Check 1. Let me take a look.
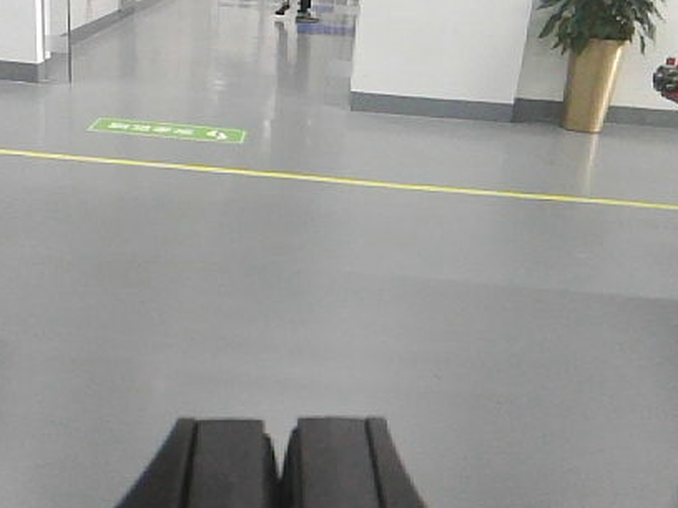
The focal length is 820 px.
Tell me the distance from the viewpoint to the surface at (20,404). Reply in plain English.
Somewhere near 1.67 m.
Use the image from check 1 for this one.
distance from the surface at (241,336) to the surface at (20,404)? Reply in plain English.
That's roughly 0.57 m.
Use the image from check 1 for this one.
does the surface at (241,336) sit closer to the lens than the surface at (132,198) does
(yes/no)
yes
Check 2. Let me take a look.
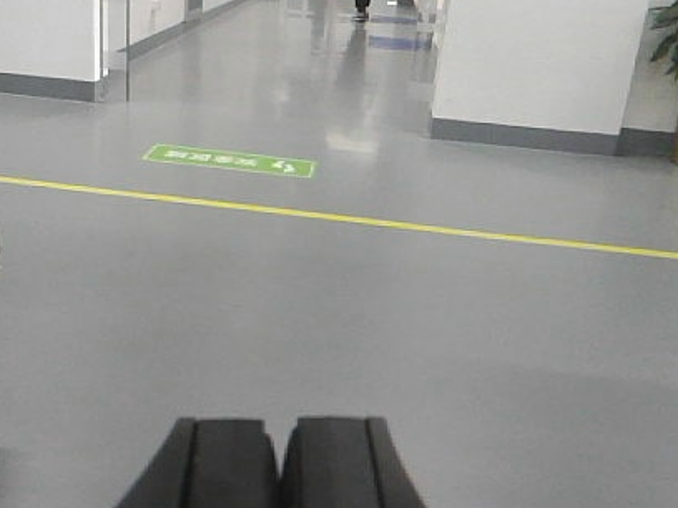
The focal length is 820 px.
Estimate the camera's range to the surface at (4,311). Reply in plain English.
Somewhere near 2.01 m.
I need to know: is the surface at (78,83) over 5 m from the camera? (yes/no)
no
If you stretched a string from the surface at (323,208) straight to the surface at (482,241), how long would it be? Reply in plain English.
Around 0.58 m.
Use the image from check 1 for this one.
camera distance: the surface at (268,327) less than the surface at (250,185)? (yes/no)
yes
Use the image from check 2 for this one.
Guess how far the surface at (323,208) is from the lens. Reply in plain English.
Roughly 3.01 m from the viewpoint.
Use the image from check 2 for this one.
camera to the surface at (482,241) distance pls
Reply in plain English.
It's roughly 2.86 m from the lens.
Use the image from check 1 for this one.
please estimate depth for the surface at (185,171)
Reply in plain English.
It's about 3.22 m away.
